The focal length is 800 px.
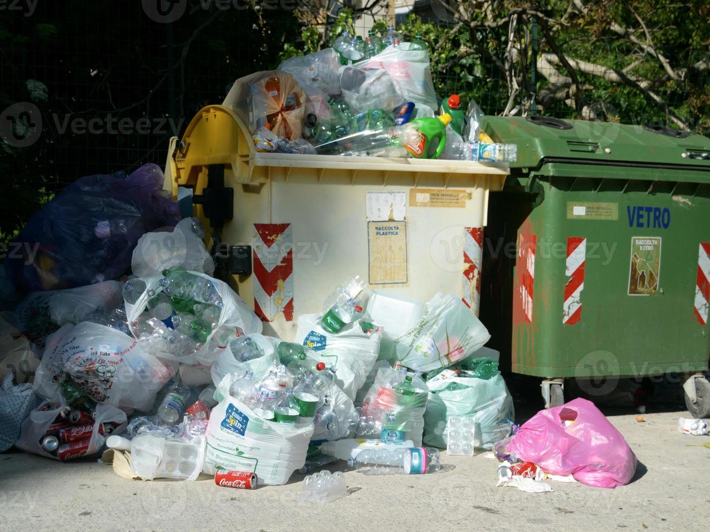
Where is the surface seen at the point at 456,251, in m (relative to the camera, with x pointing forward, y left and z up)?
(4.49, -0.57, 0.08)

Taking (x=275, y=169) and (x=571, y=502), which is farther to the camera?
(x=275, y=169)

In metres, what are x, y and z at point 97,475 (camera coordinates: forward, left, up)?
(3.33, 1.08, -0.88)

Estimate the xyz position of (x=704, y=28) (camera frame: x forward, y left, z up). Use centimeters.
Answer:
(736, -320, 218)

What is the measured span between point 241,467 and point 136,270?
1256mm

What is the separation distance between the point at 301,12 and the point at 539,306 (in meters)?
3.62

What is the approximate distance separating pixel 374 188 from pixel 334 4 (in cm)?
352

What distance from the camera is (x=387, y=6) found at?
22.2 feet

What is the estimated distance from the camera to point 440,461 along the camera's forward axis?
3804 millimetres

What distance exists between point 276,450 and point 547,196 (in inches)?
85.0

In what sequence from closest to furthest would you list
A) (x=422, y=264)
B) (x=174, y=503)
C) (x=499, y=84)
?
1. (x=174, y=503)
2. (x=422, y=264)
3. (x=499, y=84)

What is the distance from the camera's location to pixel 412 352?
4.08 meters

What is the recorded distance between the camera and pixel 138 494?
123 inches

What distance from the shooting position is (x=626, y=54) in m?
8.16

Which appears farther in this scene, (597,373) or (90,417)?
(597,373)

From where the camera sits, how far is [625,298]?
15.1 ft

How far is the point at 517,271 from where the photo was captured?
4675 mm

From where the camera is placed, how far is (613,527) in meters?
3.00

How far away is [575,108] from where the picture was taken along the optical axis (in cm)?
730

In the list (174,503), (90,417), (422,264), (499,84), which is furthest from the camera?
(499,84)

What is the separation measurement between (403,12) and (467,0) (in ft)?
15.2

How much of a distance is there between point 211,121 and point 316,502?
2269 millimetres
